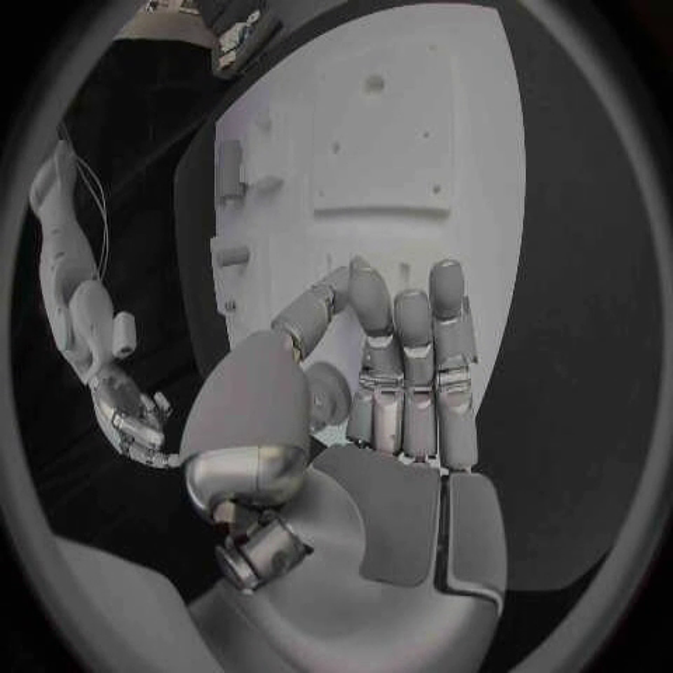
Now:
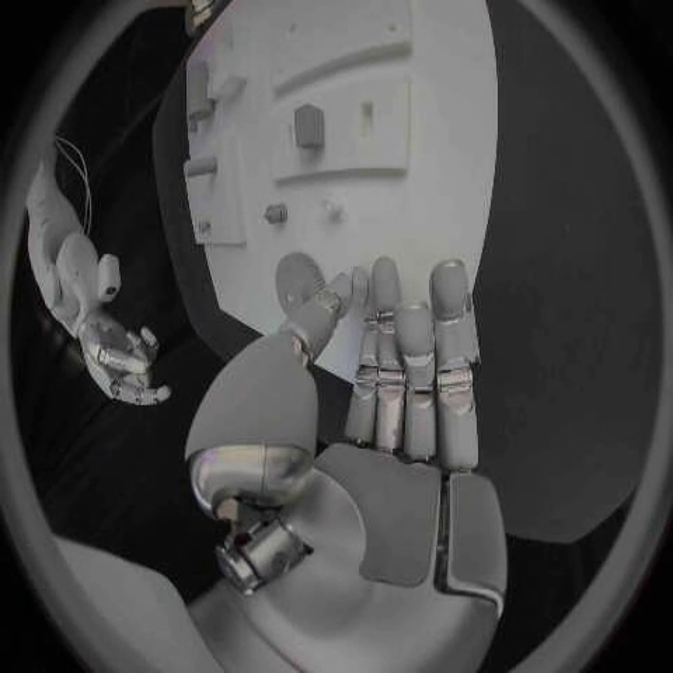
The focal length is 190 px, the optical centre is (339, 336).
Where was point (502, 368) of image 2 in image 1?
[497, 464]
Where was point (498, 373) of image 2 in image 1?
[493, 468]
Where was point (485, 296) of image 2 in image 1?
[486, 416]
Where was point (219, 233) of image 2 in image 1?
[245, 319]
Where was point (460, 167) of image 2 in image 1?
[479, 322]
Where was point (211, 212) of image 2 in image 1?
[238, 296]
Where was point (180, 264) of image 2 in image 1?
[192, 315]
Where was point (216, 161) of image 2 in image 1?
[248, 254]
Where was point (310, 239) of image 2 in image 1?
[341, 355]
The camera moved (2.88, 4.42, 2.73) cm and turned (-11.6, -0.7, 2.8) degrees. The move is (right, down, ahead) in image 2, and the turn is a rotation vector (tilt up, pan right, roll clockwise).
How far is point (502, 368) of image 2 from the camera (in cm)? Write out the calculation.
Same point in image 1: (497, 464)
Lens distortion: too large to triangulate
Estimated depth ≈ 11.7 cm
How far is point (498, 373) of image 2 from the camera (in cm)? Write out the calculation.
Same point in image 1: (493, 468)
Lens distortion: too large to triangulate
Estimated depth ≈ 12.1 cm
